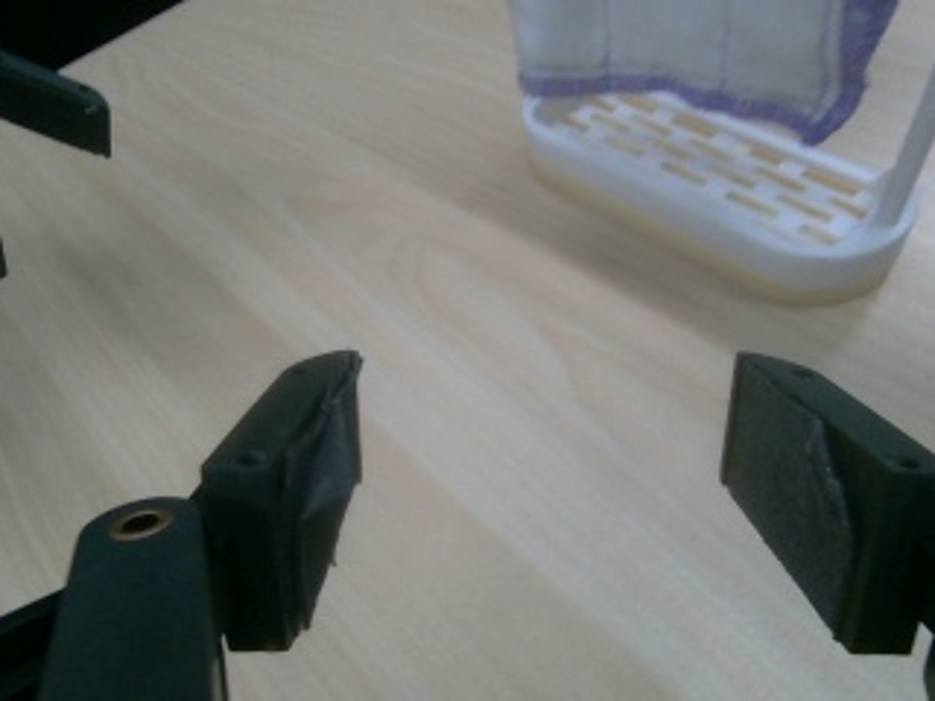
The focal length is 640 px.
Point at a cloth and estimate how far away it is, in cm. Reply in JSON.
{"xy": [761, 59], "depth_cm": 17.9}
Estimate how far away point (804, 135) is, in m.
0.187
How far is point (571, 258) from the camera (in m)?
0.261
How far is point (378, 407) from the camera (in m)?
0.235
